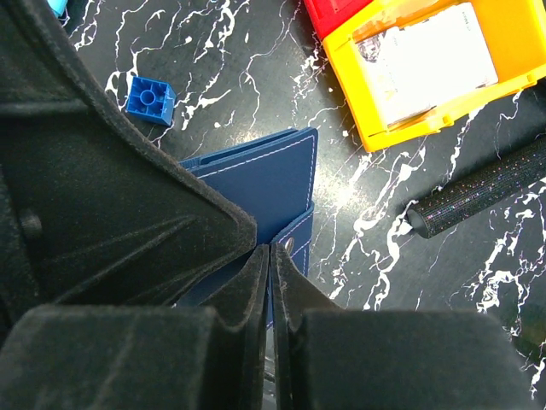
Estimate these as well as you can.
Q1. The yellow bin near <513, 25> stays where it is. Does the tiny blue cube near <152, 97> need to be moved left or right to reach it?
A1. right

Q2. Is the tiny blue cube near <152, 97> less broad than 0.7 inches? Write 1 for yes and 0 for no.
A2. 0

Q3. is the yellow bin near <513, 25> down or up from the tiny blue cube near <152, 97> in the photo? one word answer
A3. up

